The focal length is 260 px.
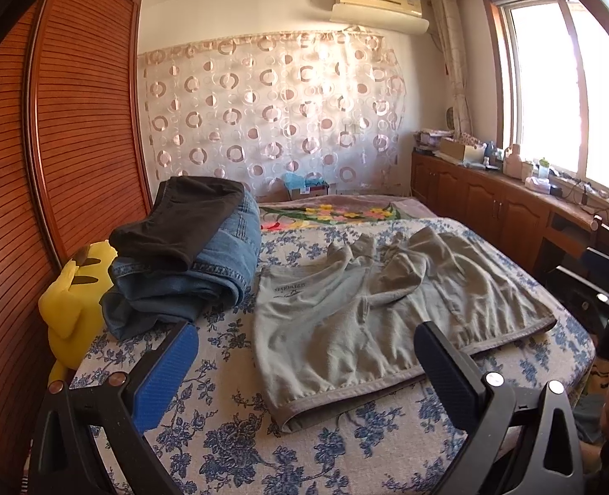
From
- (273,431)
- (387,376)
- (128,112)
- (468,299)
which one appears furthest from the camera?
(128,112)

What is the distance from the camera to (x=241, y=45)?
5.254 feet

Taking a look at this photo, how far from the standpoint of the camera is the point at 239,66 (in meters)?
1.681

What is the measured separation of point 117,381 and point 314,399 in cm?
15.2

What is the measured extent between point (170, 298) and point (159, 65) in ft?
7.642

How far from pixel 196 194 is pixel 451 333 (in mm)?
416

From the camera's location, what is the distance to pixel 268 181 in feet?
6.952

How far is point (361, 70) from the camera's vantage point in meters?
1.786

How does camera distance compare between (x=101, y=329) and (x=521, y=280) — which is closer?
(x=101, y=329)

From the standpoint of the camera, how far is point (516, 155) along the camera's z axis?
1.241m

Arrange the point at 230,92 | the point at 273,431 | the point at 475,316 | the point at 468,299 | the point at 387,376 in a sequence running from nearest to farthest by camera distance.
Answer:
the point at 273,431, the point at 387,376, the point at 475,316, the point at 468,299, the point at 230,92

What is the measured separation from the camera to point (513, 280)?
0.314 m

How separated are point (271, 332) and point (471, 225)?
1.778m

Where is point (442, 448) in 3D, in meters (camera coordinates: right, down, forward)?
(0.109, 0.158, 0.136)

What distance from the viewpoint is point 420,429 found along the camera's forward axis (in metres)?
0.157

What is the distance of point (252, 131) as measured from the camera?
6.326 feet

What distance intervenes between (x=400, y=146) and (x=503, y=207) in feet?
3.772

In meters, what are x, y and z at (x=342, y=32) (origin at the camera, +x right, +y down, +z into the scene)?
(0.321, -1.833, 1.624)

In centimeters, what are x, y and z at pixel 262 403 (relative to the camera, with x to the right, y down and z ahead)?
(-3.7, 13.5, 19.4)

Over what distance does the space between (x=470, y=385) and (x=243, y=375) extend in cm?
21.2

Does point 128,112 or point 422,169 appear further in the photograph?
point 422,169

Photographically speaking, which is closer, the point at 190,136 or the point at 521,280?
the point at 521,280

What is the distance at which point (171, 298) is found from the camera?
270 millimetres
